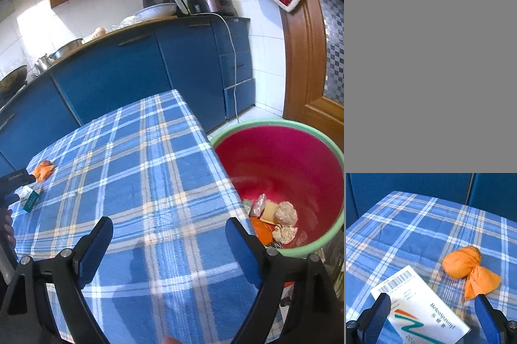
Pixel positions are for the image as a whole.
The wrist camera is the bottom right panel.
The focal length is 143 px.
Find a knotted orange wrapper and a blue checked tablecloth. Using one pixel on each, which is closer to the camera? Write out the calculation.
Knotted orange wrapper: pixel (467, 266), depth ≈ 15.2 cm
Blue checked tablecloth: pixel (414, 229), depth ≈ 22.0 cm
Depths: 15.2 < 22.0
Closer: knotted orange wrapper
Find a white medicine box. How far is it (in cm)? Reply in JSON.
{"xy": [423, 315], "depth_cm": 11.8}
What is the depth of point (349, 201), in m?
0.383
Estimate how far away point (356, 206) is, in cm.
41.0
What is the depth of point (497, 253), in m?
0.201
